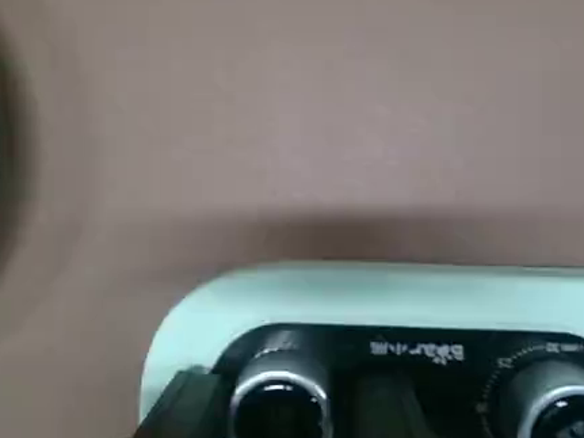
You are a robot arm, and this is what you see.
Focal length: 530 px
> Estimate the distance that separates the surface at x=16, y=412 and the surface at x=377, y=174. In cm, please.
~19.4 cm.
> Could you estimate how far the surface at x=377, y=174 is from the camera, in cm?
~22.0 cm.
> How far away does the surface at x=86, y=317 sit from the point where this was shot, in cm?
~23.7 cm.
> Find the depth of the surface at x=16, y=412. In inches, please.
~9.6 in.
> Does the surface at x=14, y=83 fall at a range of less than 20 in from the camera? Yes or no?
Yes.
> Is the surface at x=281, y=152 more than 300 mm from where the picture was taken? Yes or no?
No.
